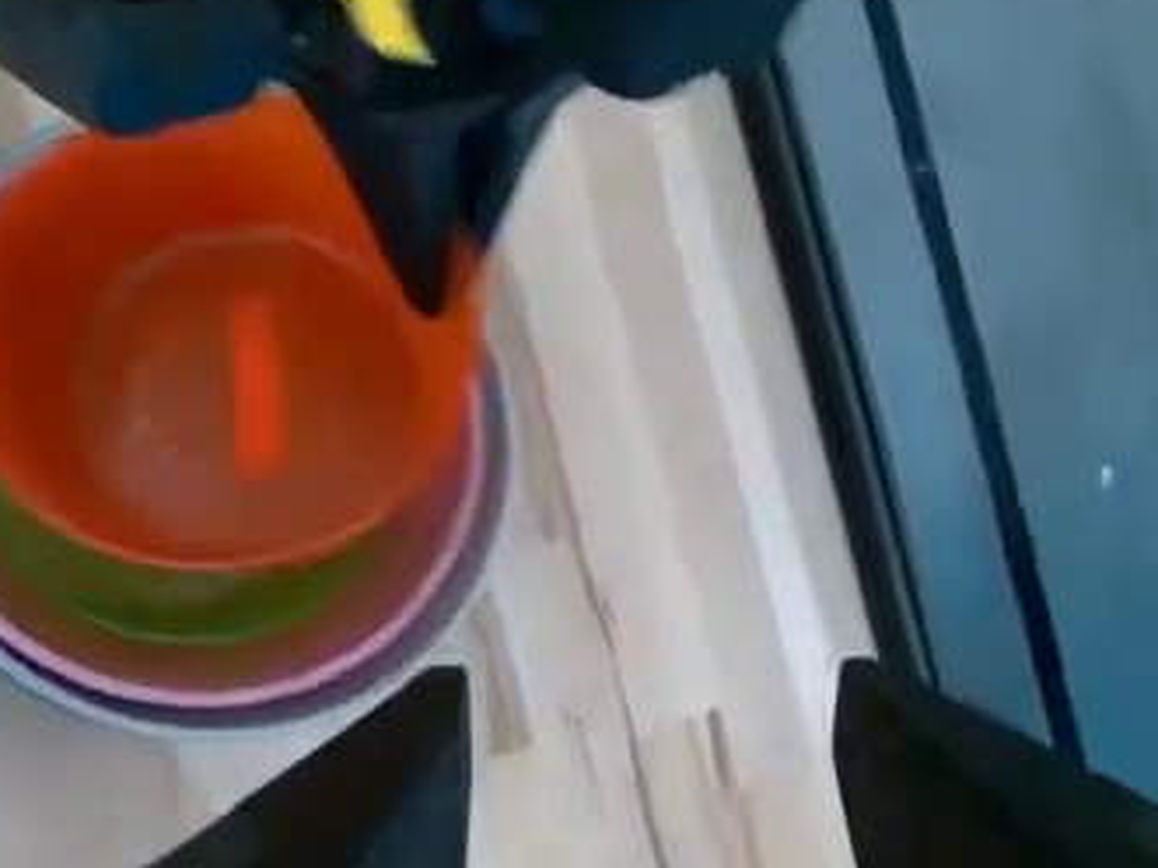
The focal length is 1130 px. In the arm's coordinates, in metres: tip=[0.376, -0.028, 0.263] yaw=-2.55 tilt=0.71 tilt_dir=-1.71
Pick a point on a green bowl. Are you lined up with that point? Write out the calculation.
Green bowl: pixel (204, 596)
Spot straight below the gripper: (206, 696)
Offset right in the image: about -0.001 m
Offset up in the image: about 0.026 m
Image right, in the arm's axes = (cos(yaw), sin(yaw)) = (cos(-2.55), sin(-2.55)) = (-0.830, -0.558)
Image up, in the arm's axes = (-sin(yaw), cos(yaw)) = (0.558, -0.830)
Move = offset right * image right + offset up * image up = -0.001 * (-0.830, -0.558) + 0.026 * (0.558, -0.830) = (0.015, -0.021) m
Target = tip + move = (0.376, -0.028) + (0.015, -0.021) = (0.391, -0.049) m
Length of the move = sqrt(0.015^2 + (-0.021)^2) = 0.026 m
Lined up (within 0.02 m)? 0.026 >= 0.02, so no
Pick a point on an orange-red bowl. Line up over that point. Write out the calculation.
Orange-red bowl: pixel (194, 383)
Spot straight below the gripper: (206, 696)
Offset right in the image: about -0.007 m
Offset up in the image: about 0.082 m
Image right, in the arm's axes = (cos(yaw), sin(yaw)) = (cos(-2.55), sin(-2.55)) = (-0.830, -0.558)
Image up, in the arm's axes = (-sin(yaw), cos(yaw)) = (0.558, -0.830)
Move = offset right * image right + offset up * image up = -0.007 * (-0.830, -0.558) + 0.082 * (0.558, -0.830) = (0.052, -0.064) m
Target = tip + move = (0.376, -0.028) + (0.052, -0.064) = (0.428, -0.092) m
Length of the move = sqrt(0.052^2 + (-0.064)^2) = 0.082 m
Lined up before moving (within 0.02 m)? 0.082 >= 0.02, so no
